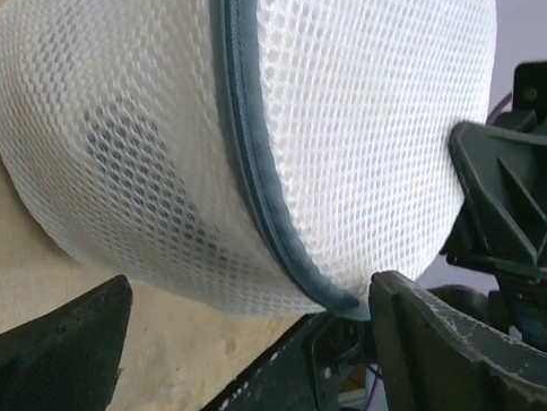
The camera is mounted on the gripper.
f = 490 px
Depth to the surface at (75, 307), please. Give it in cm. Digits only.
11.3

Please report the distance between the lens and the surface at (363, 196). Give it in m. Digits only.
0.149

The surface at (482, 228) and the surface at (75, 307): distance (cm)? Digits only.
18.2

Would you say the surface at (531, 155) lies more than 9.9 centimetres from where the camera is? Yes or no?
yes

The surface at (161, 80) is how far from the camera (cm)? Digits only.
12.2

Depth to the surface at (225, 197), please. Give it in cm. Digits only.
12.5

